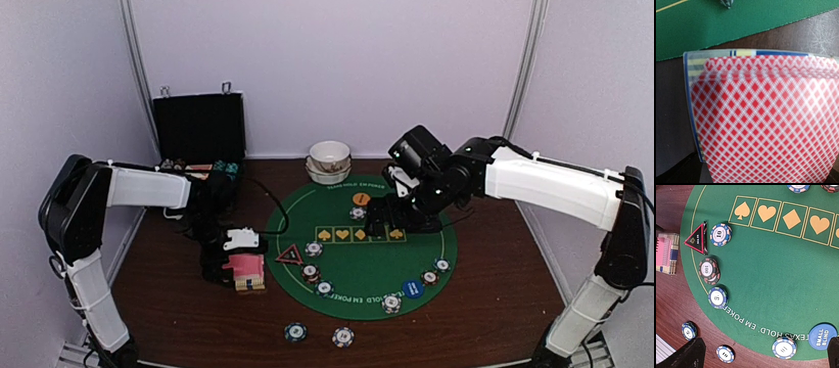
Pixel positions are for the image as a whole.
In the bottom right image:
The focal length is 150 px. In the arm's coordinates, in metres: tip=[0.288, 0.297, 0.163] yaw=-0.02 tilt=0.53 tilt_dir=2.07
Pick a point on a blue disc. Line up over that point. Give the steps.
Blue disc: pixel (822, 335)
Where the gripper would land: (792, 305)
Gap right in the picture: about 0.051 m
Gap up in the picture: about -0.050 m
Picture right, in the arm's axes = (cos(yaw), sin(yaw)) = (cos(-0.02), sin(-0.02)) = (1.000, -0.020)
Picture up, in the arm's axes = (-sin(yaw), cos(yaw)) = (0.020, 1.000)
Move = gap right * picture right + gap up * picture up = 0.051 * (1.000, -0.020) + (-0.050) * (0.020, 1.000) = (0.050, -0.051) m
New position = tip + move = (0.288, 0.297) + (0.050, -0.051) = (0.338, 0.246) m
Distance to move = sqrt(0.050^2 + (-0.051)^2) = 0.071 m
Already lined up (within 0.02 m)? 0.071 >= 0.02, so no
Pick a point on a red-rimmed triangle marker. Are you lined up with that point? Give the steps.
Red-rimmed triangle marker: pixel (696, 240)
Where the gripper would land: (792, 305)
Gap right in the picture: about -0.177 m
Gap up in the picture: about 0.118 m
Picture right, in the arm's axes = (cos(yaw), sin(yaw)) = (cos(-0.02), sin(-0.02)) = (1.000, -0.020)
Picture up, in the arm's axes = (-sin(yaw), cos(yaw)) = (0.020, 1.000)
Move = gap right * picture right + gap up * picture up = -0.177 * (1.000, -0.020) + 0.118 * (0.020, 1.000) = (-0.175, 0.122) m
New position = tip + move = (0.288, 0.297) + (-0.175, 0.122) = (0.113, 0.419) m
Distance to move = sqrt((-0.175)^2 + 0.122^2) = 0.213 m
Lined up (within 0.02 m)? 0.213 >= 0.02, so no
